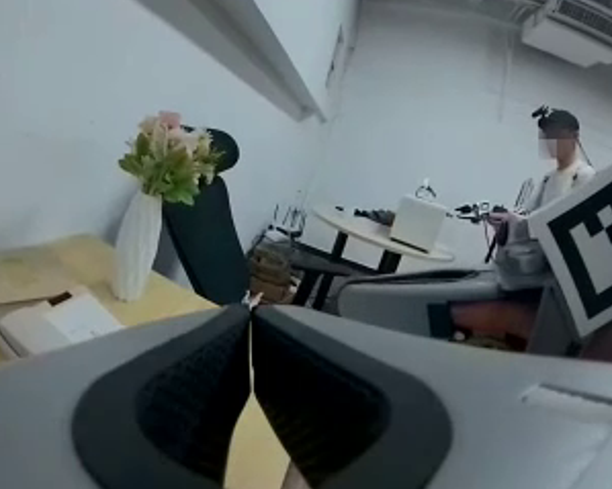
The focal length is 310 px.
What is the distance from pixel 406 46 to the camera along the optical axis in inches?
125.03

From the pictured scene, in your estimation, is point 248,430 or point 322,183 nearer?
point 248,430

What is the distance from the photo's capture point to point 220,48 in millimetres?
935

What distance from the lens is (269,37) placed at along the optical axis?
1027mm

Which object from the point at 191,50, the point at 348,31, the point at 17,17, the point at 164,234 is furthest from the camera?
the point at 348,31

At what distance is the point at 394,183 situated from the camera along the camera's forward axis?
3595 mm

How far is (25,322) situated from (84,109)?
1.526 feet

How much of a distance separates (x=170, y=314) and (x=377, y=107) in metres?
3.484

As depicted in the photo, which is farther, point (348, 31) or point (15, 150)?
point (348, 31)

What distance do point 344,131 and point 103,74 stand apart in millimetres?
3263

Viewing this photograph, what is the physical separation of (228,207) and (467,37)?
3757 millimetres

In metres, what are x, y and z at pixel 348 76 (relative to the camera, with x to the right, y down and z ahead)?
(0.569, -1.957, 3.322)

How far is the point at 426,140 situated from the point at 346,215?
6.288 feet

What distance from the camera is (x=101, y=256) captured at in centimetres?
63.2

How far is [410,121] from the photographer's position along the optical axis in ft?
11.164

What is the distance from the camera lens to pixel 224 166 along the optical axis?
1.078m

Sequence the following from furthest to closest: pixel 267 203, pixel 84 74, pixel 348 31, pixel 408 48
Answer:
pixel 408 48 → pixel 348 31 → pixel 267 203 → pixel 84 74

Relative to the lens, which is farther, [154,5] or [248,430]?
[154,5]

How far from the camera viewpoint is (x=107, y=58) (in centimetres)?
50.4

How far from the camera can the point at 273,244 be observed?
2543mm

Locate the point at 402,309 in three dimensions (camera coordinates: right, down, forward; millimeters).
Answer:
(57, 40, 191)

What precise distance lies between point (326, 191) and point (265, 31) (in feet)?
9.052

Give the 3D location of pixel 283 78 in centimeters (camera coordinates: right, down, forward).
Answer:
(-11.9, -101.6, 171.8)
